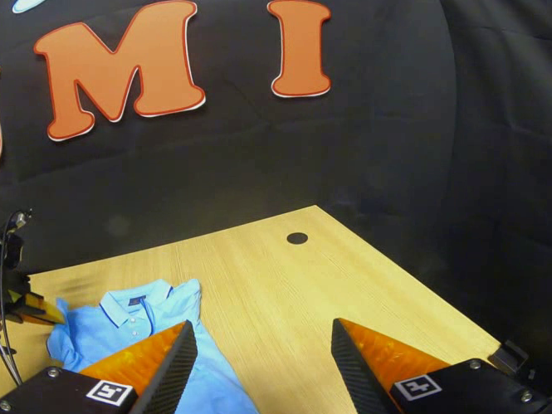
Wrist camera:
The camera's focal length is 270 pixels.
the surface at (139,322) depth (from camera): 0.38 metres
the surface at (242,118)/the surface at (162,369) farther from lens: the surface at (242,118)
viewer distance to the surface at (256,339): 0.36 metres
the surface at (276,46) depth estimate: 0.47 metres
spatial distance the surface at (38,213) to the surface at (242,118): 0.56 metres
